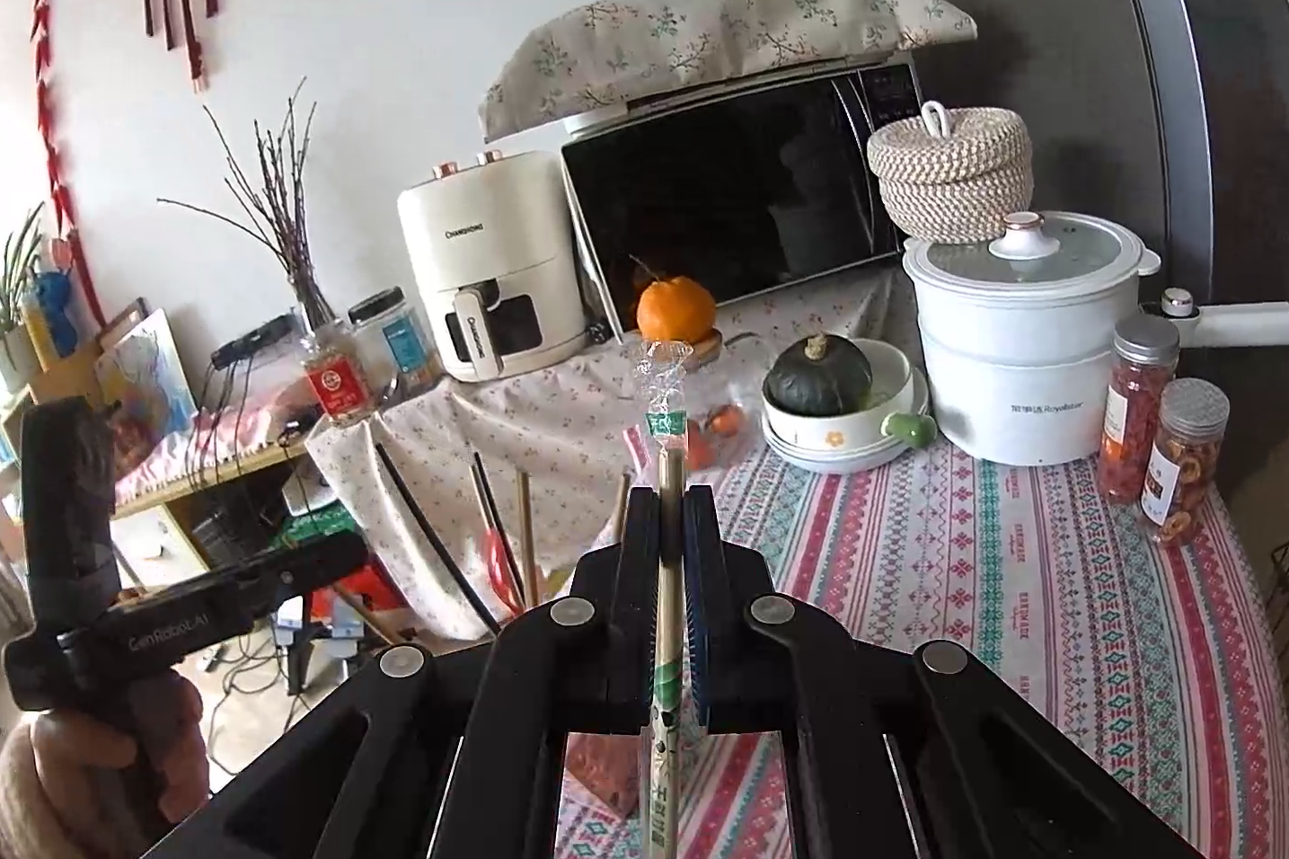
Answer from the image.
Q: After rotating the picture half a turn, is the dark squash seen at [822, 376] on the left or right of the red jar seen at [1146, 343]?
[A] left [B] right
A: B
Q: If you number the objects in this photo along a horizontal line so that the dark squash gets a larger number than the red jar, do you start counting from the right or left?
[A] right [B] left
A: A
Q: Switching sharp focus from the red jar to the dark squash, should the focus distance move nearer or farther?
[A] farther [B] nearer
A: A
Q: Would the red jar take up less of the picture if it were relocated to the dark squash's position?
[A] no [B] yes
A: B
